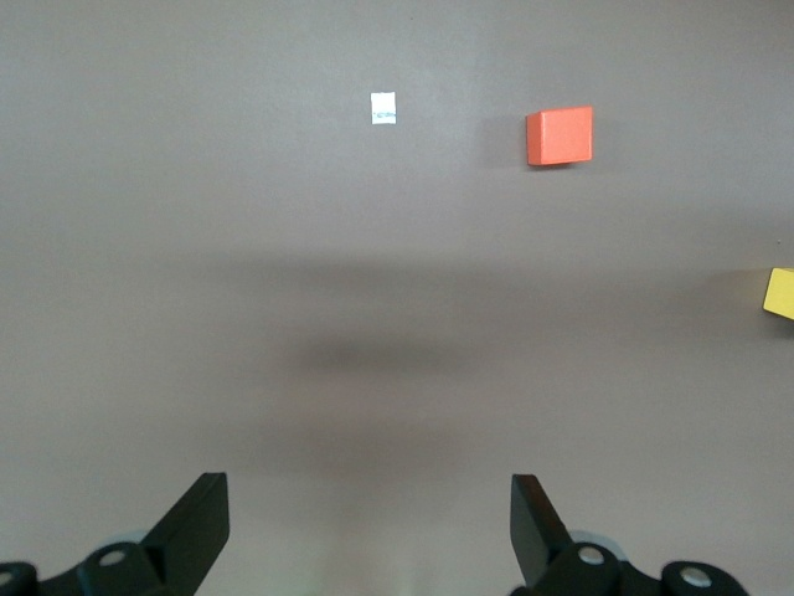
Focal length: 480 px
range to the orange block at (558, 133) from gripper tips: 39.6 cm.
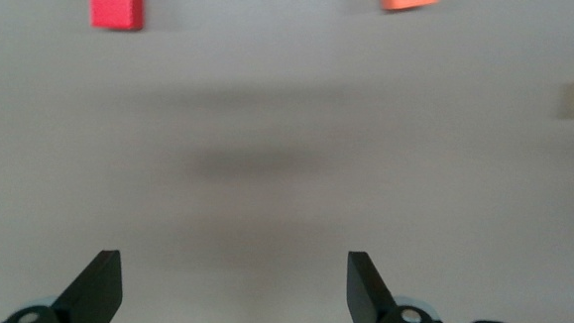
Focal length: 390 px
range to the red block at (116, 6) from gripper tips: 38.1 cm.
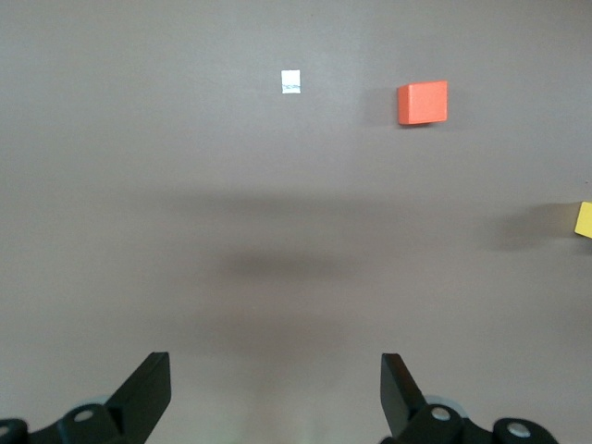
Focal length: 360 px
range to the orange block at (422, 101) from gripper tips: 39.7 cm.
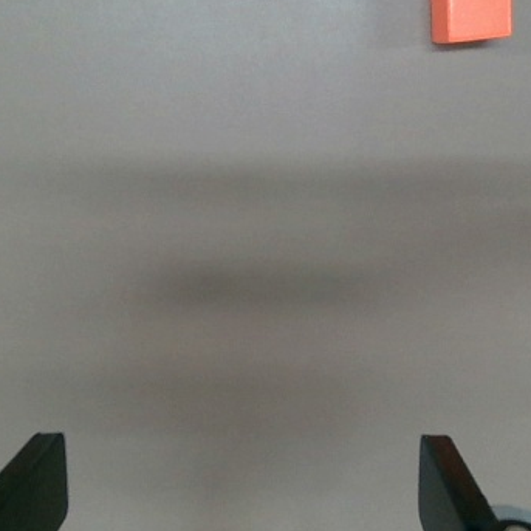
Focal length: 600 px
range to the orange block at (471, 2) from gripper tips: 39.6 cm.
